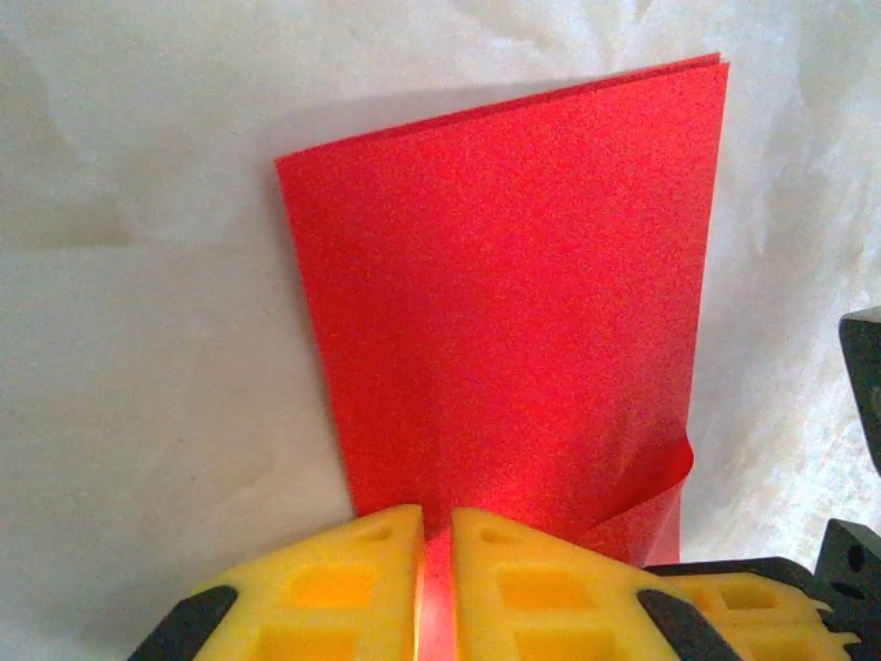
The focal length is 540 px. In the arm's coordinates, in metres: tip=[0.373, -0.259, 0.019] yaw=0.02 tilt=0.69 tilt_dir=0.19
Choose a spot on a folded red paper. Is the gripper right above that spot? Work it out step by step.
Folded red paper: pixel (510, 303)
Spot straight below the gripper: (429, 527)
Error right in the image ~ 0.016 m
Error up in the image ~ 0.039 m
Image right, in the arm's axes = (cos(yaw), sin(yaw)) = (cos(0.02), sin(0.02)) = (1.000, 0.020)
Image up, in the arm's axes = (-sin(yaw), cos(yaw)) = (-0.020, 1.000)
Move = error right * image right + error up * image up = 0.016 * (1.000, 0.020) + 0.039 * (-0.020, 1.000) = (0.015, 0.039) m
Target = tip + move = (0.373, -0.259) + (0.015, 0.039) = (0.388, -0.220) m
Distance to move = sqrt(0.015**2 + 0.039**2) = 0.042 m
Lined up (within 0.02 m)? 0.042 >= 0.02, so no
